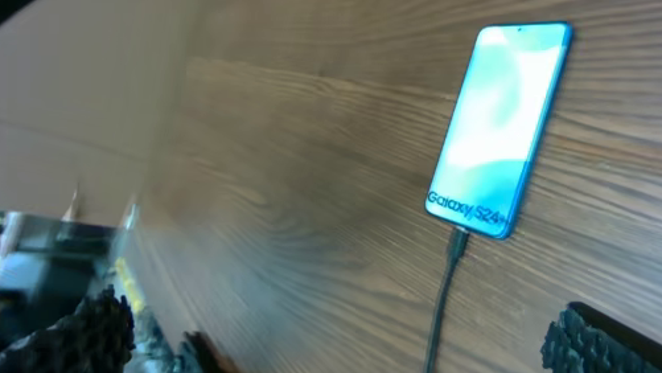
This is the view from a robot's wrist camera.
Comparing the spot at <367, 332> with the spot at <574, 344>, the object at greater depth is the spot at <367, 332>.
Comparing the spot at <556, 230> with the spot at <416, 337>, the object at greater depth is the spot at <416, 337>.
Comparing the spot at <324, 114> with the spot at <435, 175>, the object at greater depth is the spot at <324, 114>.
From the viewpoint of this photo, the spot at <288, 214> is 49.6 centimeters away.
